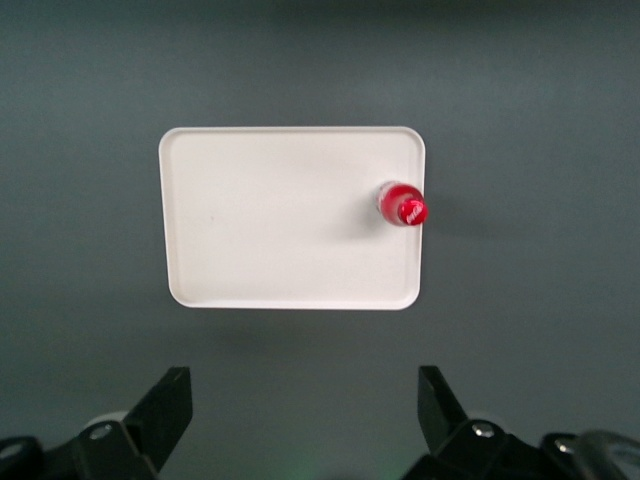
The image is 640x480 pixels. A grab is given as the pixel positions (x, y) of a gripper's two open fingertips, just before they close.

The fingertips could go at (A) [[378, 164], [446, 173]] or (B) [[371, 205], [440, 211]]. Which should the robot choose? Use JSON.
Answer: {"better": "B", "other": "misses"}

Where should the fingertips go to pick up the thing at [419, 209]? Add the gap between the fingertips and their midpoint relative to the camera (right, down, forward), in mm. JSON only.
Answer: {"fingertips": [[397, 238], [414, 176]], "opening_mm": 69, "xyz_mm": [88, -35, 416]}

